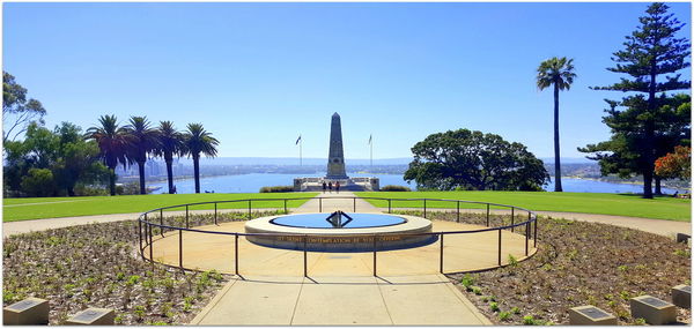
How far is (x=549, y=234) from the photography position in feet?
49.2

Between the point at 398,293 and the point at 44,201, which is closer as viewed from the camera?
the point at 398,293

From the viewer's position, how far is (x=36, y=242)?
13.7 m

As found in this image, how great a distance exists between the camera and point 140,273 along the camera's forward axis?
9.65 meters

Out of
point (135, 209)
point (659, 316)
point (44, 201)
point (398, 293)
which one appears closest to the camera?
point (659, 316)

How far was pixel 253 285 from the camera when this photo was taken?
8.42 m

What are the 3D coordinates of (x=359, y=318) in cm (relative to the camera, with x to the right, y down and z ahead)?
(19, 245, 662)

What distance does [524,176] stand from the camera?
61.1 m

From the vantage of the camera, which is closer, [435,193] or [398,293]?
[398,293]

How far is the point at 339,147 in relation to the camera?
211 feet

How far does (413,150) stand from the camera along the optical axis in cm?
6850

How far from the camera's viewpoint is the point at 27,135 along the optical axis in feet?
176

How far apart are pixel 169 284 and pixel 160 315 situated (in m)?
1.48

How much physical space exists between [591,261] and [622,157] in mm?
38322

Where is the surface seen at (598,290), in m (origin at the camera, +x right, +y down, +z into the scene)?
(4.96, 2.48, 8.17)

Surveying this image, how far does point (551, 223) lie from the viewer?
17.9 meters

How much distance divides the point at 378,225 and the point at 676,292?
27.1 feet

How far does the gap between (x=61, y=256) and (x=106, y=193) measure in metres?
55.0

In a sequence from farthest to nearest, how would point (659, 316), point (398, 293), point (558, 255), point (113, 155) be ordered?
point (113, 155), point (558, 255), point (398, 293), point (659, 316)

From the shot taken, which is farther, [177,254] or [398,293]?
[177,254]

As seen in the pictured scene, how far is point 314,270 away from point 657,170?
882 inches

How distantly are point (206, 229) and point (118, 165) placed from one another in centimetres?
4829

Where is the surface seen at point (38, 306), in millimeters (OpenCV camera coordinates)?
(-4731, 2183, 6367)
